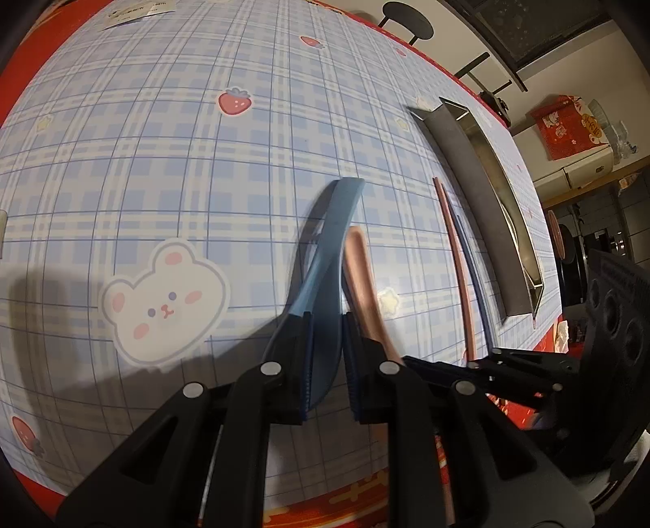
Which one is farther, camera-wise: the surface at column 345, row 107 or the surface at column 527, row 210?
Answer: surface at column 527, row 210
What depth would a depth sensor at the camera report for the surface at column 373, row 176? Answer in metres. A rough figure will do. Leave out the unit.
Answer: 0.19
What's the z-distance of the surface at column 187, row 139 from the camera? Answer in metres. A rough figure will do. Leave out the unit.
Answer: 0.12
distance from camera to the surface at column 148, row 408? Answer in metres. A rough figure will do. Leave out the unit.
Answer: 0.08
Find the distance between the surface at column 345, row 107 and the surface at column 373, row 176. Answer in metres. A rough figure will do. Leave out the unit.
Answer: 0.08
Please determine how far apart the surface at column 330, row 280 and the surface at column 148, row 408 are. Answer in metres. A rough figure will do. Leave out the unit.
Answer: 0.12
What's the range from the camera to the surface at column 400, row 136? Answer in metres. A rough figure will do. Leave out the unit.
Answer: 0.22
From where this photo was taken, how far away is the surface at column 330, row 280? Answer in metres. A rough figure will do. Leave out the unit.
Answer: 0.13
